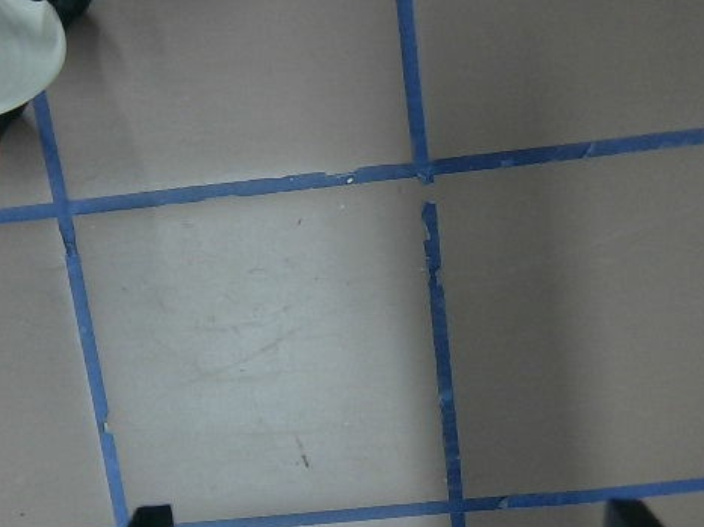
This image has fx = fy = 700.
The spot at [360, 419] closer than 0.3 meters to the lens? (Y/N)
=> N
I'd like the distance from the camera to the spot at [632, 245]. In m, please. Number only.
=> 0.463
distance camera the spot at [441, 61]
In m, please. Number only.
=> 0.442
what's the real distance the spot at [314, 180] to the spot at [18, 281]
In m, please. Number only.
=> 0.216
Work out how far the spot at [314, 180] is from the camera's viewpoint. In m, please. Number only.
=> 0.458
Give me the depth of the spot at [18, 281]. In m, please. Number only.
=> 0.473
